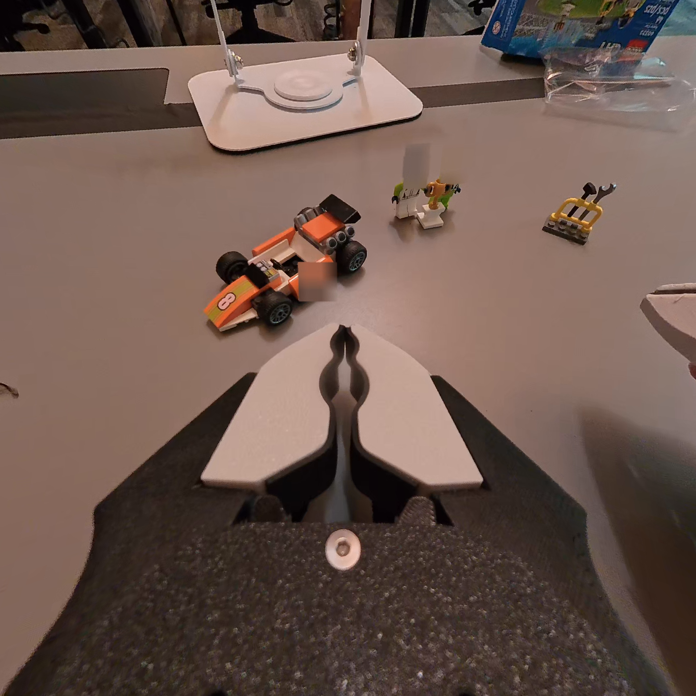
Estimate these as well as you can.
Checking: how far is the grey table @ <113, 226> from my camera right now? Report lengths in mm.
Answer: Around 221 millimeters.
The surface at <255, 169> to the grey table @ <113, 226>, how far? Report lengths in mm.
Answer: I get 123 millimeters.
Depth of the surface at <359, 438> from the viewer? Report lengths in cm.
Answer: I'd say 7.4 centimeters.
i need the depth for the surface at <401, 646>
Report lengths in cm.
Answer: The depth is 3.9 centimeters.
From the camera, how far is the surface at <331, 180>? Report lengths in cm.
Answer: It's about 25.5 centimeters away.
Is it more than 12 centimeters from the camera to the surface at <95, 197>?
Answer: yes
